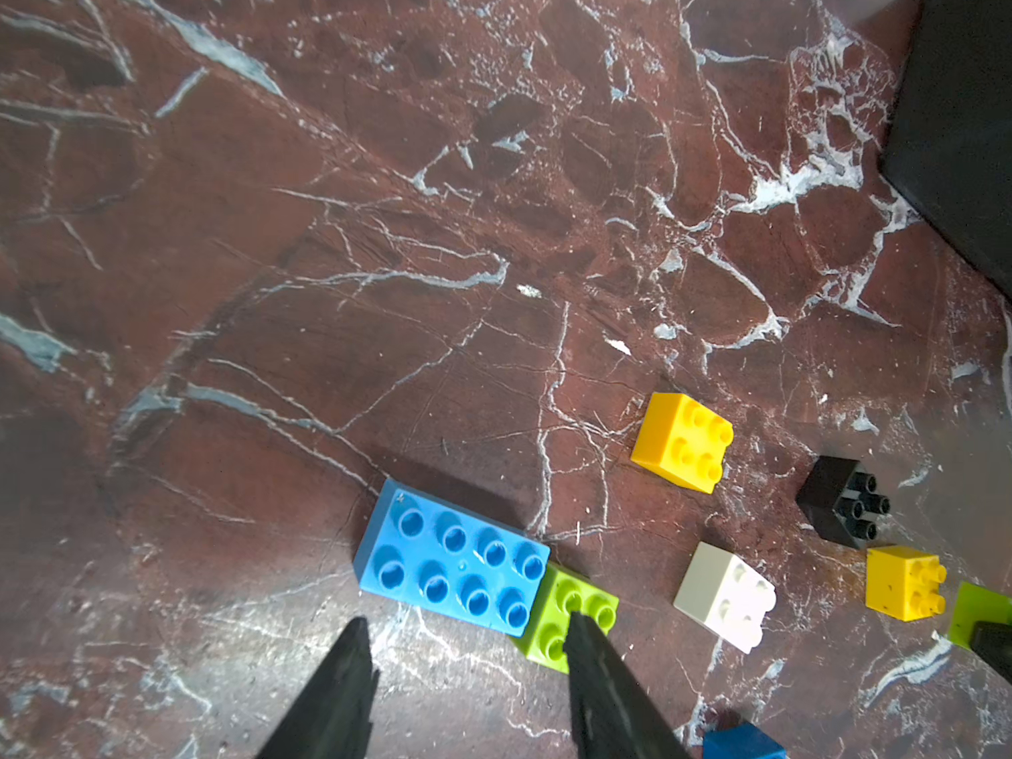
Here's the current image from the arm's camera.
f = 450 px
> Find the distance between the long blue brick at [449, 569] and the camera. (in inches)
About 6.0 in.
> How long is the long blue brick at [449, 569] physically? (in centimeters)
It's about 6.7 cm long.
